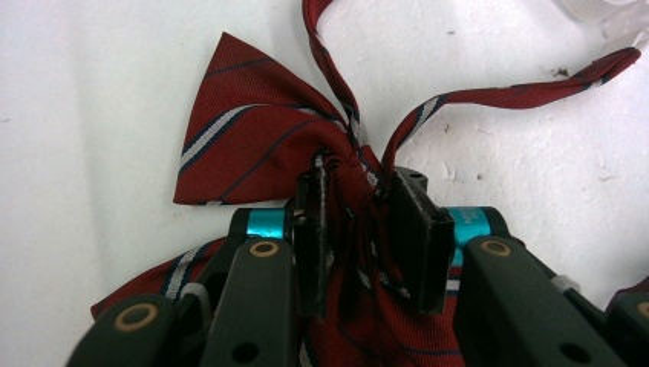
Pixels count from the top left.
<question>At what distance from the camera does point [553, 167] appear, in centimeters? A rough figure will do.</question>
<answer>about 12cm</answer>
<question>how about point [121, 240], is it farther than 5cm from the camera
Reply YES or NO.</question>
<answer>YES</answer>
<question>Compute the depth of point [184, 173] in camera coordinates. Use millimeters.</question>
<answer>about 111mm</answer>
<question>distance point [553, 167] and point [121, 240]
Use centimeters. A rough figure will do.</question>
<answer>about 15cm</answer>
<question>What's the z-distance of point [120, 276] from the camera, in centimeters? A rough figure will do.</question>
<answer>about 11cm</answer>
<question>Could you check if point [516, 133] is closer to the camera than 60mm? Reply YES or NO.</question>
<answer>NO</answer>
